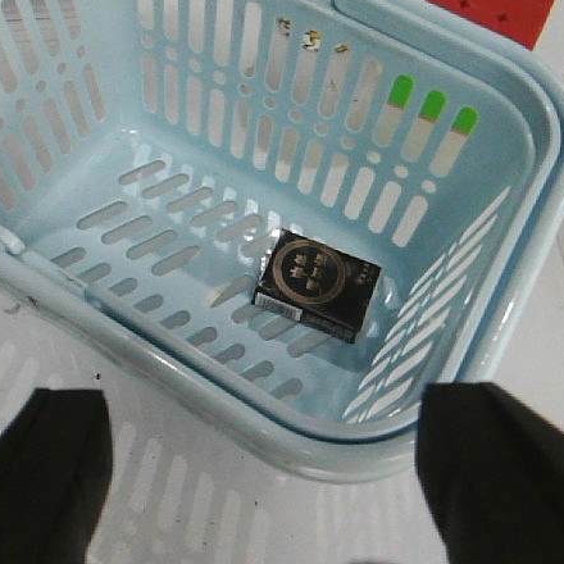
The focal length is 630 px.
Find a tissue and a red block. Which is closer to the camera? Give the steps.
Tissue: pixel (318, 283), depth ≈ 41.0 cm
Red block: pixel (489, 0), depth ≈ 46.6 cm
Comparison: 41.0 < 46.6
Closer to the camera: tissue
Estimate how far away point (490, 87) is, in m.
0.315
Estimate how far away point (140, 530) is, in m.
0.367
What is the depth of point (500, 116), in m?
0.317
